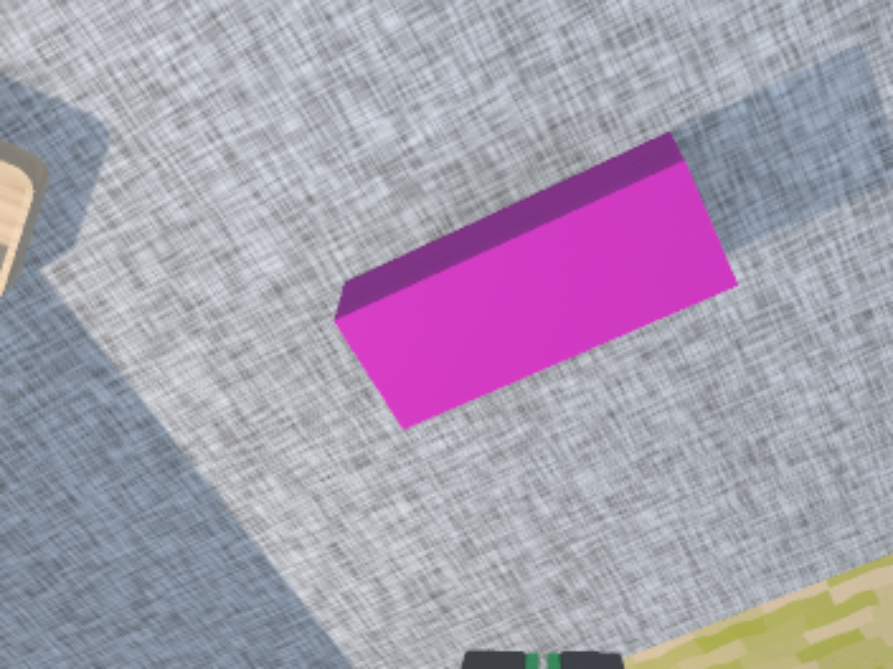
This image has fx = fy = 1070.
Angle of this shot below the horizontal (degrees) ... 62
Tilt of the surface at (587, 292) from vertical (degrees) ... 90
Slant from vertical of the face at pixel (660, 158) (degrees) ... 1
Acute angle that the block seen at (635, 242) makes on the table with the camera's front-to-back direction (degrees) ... 59
